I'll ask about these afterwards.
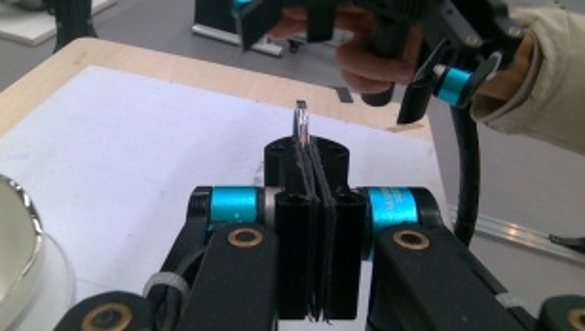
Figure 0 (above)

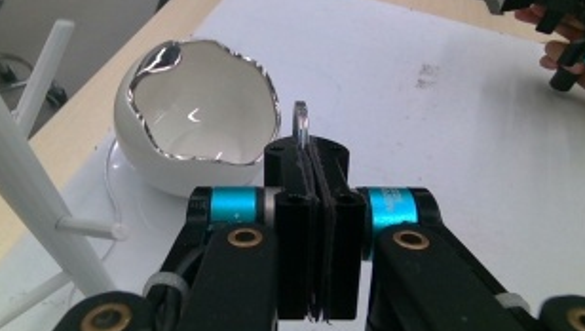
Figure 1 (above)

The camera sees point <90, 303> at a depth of 57 mm.
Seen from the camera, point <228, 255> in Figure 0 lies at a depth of 66 mm.
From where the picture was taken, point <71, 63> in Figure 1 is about 1336 mm away.
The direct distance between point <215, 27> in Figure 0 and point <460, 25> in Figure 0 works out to 2043 mm.
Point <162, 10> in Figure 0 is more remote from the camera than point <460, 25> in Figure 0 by 2027 mm.
